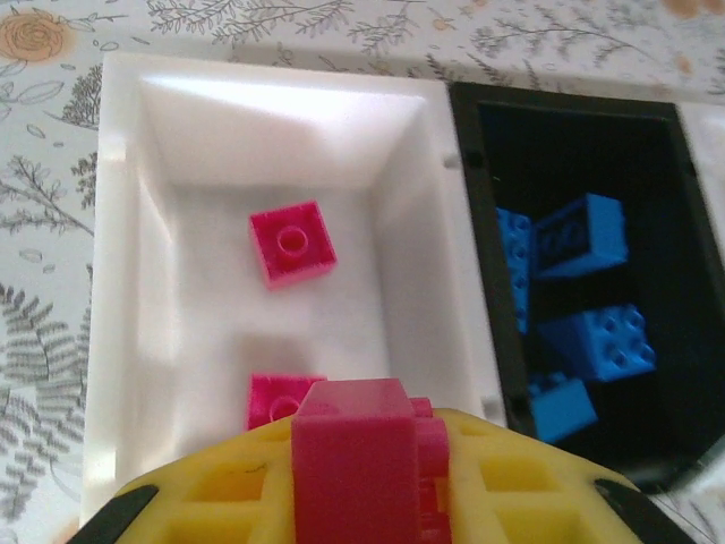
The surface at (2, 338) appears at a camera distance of 7.0 inches.
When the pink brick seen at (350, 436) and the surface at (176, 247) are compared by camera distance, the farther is the surface at (176, 247).
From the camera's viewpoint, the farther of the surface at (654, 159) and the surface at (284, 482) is the surface at (654, 159).
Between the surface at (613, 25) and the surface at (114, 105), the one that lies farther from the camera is the surface at (613, 25).
